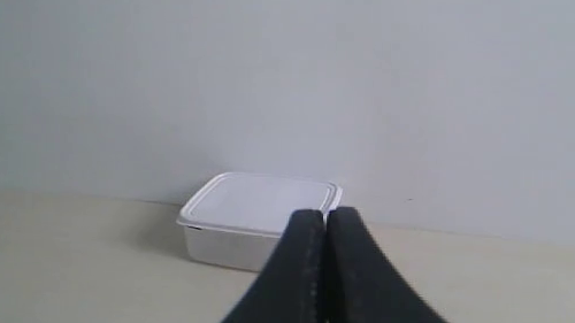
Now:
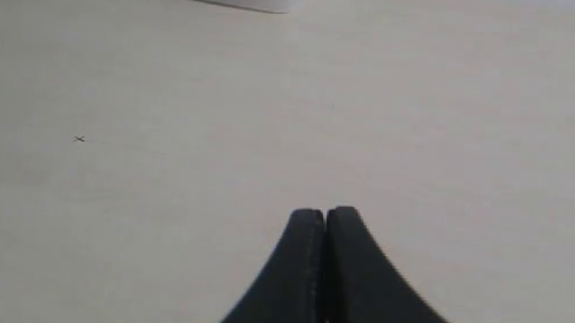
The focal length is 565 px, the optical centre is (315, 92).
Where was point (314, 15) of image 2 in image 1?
hidden
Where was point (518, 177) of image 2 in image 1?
out of view
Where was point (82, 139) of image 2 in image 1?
out of view
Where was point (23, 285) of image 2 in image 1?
out of view
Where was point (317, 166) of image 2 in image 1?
out of view
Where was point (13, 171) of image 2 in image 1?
out of view
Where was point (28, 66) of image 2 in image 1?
out of view
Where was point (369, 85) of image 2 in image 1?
out of view
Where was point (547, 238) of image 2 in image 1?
out of view
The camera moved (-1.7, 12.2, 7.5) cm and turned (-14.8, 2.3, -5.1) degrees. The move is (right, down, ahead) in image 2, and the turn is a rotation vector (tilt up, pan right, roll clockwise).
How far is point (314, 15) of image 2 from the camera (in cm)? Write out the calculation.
In image 1: hidden, so can't triangulate
Depth by eye ≈ 62.1 cm
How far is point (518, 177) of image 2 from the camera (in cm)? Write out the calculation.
In image 1: out of view, so can't triangulate
Depth by eye ≈ 41.0 cm
